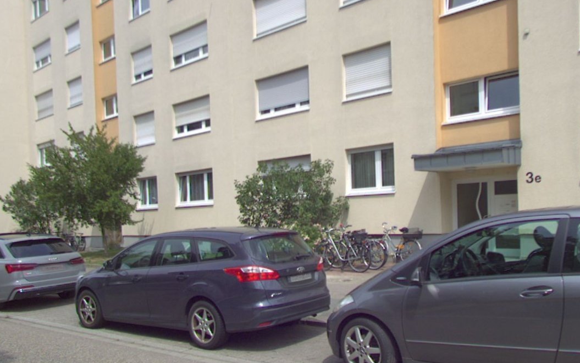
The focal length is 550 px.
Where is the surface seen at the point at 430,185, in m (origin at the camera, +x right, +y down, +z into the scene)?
(3.71, 0.10, 14.63)

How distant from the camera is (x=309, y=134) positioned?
57.6 feet

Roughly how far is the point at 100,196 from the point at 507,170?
1381 centimetres

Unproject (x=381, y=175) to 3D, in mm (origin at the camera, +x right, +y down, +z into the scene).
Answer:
(2625, -167, 15919)

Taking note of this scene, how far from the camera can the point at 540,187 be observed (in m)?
12.7

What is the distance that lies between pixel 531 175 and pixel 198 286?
9.27 meters

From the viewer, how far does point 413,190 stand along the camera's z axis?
15.0m

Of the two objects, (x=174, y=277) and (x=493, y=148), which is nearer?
(x=174, y=277)

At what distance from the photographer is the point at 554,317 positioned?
4.13 metres

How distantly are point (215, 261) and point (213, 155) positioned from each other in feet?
47.5

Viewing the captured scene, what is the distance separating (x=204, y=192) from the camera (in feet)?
70.3

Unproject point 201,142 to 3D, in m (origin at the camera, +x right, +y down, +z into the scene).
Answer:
(-3.43, -1.44, 21.35)

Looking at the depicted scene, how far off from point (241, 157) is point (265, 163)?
45.0 inches

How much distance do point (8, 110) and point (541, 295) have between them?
3390 centimetres

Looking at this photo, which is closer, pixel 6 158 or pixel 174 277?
pixel 174 277

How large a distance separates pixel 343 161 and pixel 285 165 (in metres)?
1.89

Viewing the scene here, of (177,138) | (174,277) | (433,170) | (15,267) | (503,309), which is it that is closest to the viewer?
(503,309)

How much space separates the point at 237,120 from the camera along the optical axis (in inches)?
784

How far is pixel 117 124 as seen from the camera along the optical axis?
1033 inches

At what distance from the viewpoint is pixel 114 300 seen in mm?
7813

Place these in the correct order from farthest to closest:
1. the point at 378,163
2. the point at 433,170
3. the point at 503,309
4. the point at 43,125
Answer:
1. the point at 43,125
2. the point at 378,163
3. the point at 433,170
4. the point at 503,309

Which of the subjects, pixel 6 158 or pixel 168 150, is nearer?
pixel 168 150

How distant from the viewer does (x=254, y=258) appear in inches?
254
